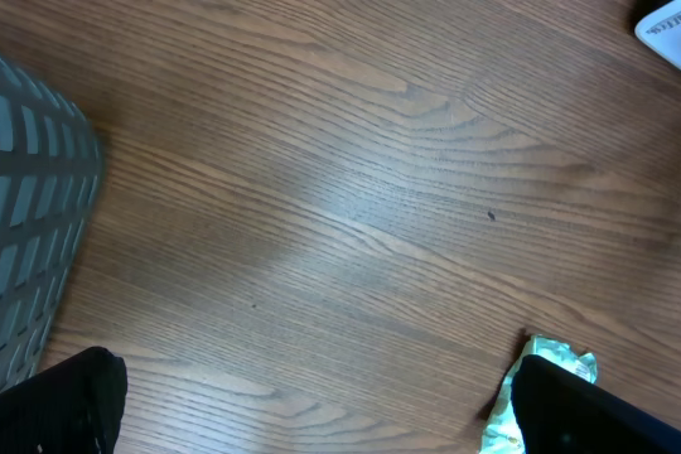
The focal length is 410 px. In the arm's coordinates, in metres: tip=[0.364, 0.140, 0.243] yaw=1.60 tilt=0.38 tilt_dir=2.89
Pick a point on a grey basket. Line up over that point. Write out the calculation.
Grey basket: pixel (6, 164)
Where the gripper would land: (281, 240)
Gap right in the picture ≈ -0.116 m
Gap up in the picture ≈ 0.051 m
Picture right, in the arm's axes = (cos(yaw), sin(yaw)) = (cos(1.60), sin(1.60)) = (-0.029, 1.000)
Picture up, in the arm's axes = (-sin(yaw), cos(yaw)) = (-1.000, -0.029)
Move = gap right × picture right + gap up × picture up = -0.116 × (-0.029, 1.000) + 0.051 × (-1.000, -0.029) = (-0.048, -0.117) m
New position = tip + move = (0.364, 0.140) + (-0.048, -0.117) = (0.316, 0.023) m
Length of the move = √((-0.048)² + (-0.117)²) = 0.126 m
Lined up before the move (within 0.02 m)? 0.126 ≥ 0.02, so no
